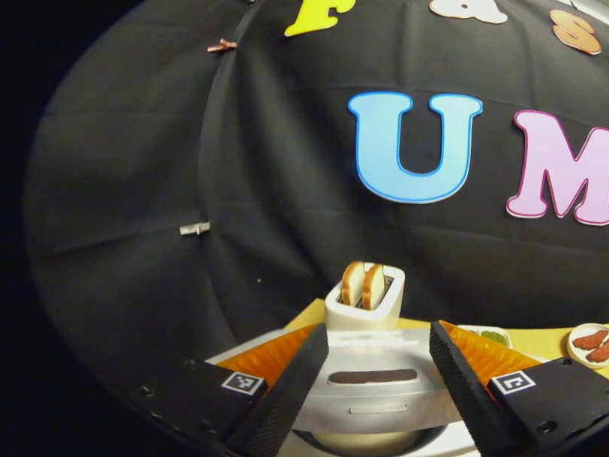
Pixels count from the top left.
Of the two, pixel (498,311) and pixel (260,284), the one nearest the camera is pixel (498,311).
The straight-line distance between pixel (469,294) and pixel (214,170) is 872 mm.
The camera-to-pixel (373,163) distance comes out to 540 mm.
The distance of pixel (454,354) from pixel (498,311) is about 614 mm.
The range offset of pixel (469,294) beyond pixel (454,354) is 418 mm.
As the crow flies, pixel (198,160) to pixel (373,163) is 561 mm.
